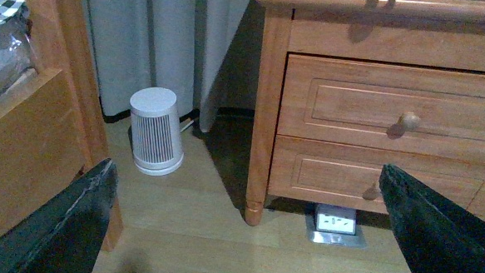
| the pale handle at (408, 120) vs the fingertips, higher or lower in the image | Higher |
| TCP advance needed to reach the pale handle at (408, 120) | 31 cm |
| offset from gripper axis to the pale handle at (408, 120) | Right: 26 cm and down: 18 cm |
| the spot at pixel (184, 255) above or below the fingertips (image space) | Below |
